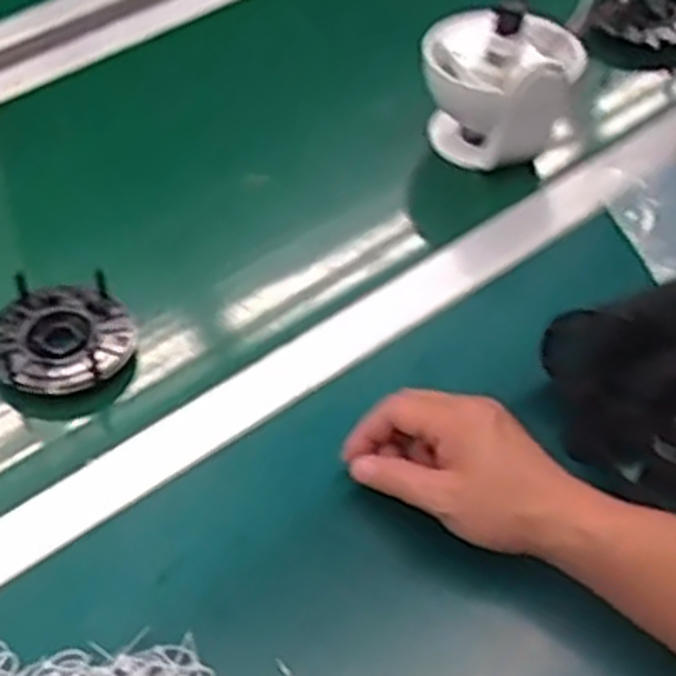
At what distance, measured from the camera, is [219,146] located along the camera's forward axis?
1135mm

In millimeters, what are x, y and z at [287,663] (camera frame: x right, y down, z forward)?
(-26, 177, 516)

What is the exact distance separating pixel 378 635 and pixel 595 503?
0.441 ft

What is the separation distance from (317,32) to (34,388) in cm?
57.4

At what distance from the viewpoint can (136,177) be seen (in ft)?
3.86

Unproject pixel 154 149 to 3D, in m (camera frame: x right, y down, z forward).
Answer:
(-0.213, -0.215, 1.140)

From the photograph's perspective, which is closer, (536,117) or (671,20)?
(536,117)

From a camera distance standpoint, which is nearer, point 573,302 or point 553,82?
point 573,302

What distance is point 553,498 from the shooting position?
53.3cm

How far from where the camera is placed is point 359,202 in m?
1.15

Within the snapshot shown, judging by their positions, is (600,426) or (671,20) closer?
(600,426)

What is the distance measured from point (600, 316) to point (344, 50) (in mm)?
531

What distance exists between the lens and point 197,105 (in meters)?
1.09

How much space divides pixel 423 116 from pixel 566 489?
1.882 ft

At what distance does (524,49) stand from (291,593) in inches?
18.29

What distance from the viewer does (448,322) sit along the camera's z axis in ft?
2.26

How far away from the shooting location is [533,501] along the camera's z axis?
53.1cm

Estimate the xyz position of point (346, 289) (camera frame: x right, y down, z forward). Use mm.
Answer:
(4, -35, 747)

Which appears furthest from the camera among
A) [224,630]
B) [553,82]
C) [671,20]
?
[671,20]

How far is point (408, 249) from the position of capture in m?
0.81

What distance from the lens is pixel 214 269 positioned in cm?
129.0

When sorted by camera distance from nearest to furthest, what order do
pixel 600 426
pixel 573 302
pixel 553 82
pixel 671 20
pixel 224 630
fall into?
pixel 224 630 → pixel 600 426 → pixel 573 302 → pixel 553 82 → pixel 671 20

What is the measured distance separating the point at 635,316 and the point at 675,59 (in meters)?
0.42
